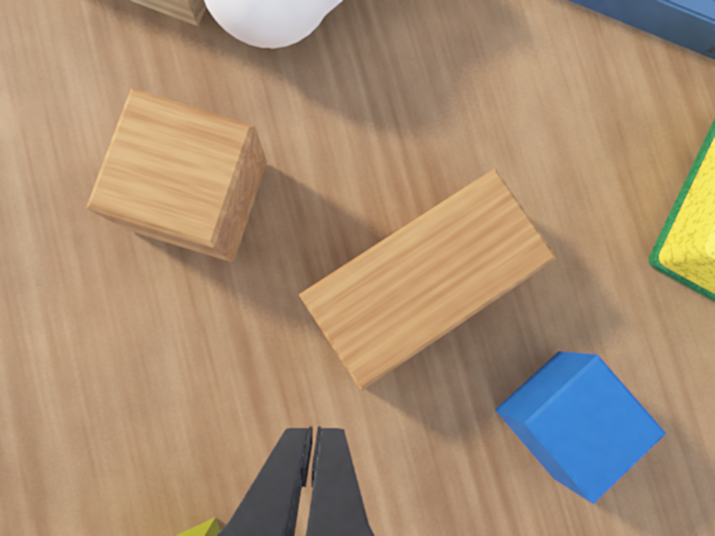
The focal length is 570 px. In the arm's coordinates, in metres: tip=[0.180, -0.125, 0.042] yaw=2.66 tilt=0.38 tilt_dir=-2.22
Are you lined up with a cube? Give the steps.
Cube: at (180, 175)
Going straight down, the gripper lands at: (318, 396)
Gap right in the image ≈ -0.041 m
Gap up in the image ≈ 0.068 m
Image right, in the arm's axes = (cos(yaw), sin(yaw)) = (cos(2.66), sin(2.66)) = (-0.886, 0.463)
Image up, in the arm's axes = (-sin(yaw), cos(yaw)) = (-0.463, -0.886)
Move = gap right × image right + gap up × image up = -0.041 × (-0.886, 0.463) + 0.068 × (-0.463, -0.886) = (0.005, -0.079) m
New position = tip + move = (0.180, -0.125) + (0.005, -0.079) = (0.185, -0.204) m
Length of the move = √(0.005² + (-0.079)²) = 0.079 m
Lined up (within 0.02 m)? 0.079 ≥ 0.02, so no
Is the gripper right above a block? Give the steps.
Block: at (427, 278)
Going straight down, the gripper lands at: (318, 396)
Gap right in the image ≈ 0.034 m
Gap up in the image ≈ 0.039 m
Image right, in the arm's axes = (cos(yaw), sin(yaw)) = (cos(2.66), sin(2.66)) = (-0.886, 0.463)
Image up, in the arm's axes = (-sin(yaw), cos(yaw)) = (-0.463, -0.886)
Move = gap right × image right + gap up × image up = 0.034 × (-0.886, 0.463) + 0.039 × (-0.463, -0.886) = (-0.048, -0.019) m
New position = tip + move = (0.180, -0.125) + (-0.048, -0.019) = (0.132, -0.144) m
Length of the move = √((-0.048)² + (-0.019)²) = 0.052 m
Lined up (within 0.02 m)? 0.052 ≥ 0.02, so no
